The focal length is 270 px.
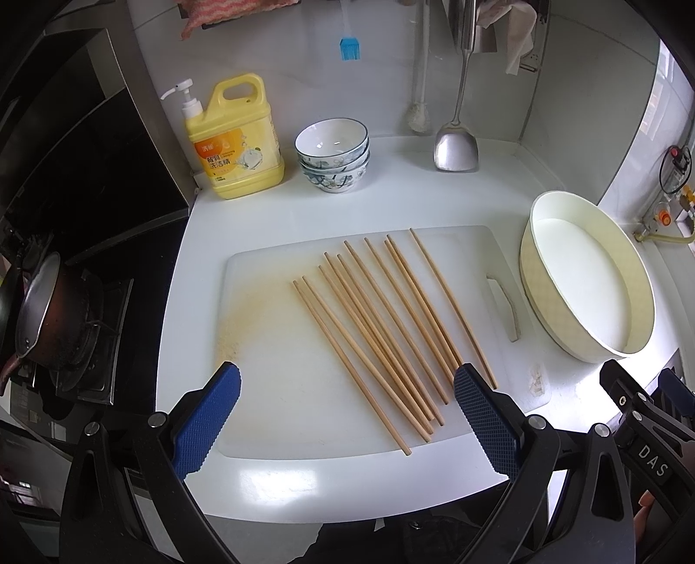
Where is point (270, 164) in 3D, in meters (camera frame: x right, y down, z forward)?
(-0.135, -0.222, 0.417)

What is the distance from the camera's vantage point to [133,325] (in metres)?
0.34

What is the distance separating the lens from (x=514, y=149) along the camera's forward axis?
19.40 inches

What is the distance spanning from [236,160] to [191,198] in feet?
0.52

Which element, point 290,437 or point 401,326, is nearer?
point 290,437

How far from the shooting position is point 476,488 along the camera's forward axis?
0.21 meters

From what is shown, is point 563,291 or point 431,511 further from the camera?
point 563,291

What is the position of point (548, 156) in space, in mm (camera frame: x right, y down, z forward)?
(445, -296, 409)

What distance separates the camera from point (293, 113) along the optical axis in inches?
15.95

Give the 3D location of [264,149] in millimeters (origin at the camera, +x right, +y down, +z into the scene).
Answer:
(-140, -237, 387)

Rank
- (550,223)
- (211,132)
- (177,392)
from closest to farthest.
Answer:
(177,392), (211,132), (550,223)

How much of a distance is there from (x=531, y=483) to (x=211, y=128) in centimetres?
48.1

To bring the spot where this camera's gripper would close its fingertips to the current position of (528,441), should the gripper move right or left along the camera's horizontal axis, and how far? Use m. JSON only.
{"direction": "right", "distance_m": 0.054}

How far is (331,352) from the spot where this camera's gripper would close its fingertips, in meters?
0.16

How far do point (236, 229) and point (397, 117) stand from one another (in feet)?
1.23

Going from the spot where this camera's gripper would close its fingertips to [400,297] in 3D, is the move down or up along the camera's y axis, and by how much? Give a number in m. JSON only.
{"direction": "up", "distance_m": 0.026}

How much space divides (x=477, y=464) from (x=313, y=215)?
41.6 centimetres

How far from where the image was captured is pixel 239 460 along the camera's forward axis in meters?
0.23

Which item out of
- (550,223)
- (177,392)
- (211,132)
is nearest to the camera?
(177,392)

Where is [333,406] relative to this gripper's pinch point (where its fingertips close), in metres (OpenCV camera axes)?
(-0.014, 0.087, 0.129)

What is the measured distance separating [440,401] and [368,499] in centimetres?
13.1

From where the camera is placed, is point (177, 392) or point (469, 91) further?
point (469, 91)

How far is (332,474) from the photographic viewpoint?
226mm

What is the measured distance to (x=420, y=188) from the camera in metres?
0.44

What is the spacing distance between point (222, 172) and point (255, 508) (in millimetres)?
498

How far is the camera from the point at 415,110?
41.6cm

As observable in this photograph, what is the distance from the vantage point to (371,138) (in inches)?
18.52
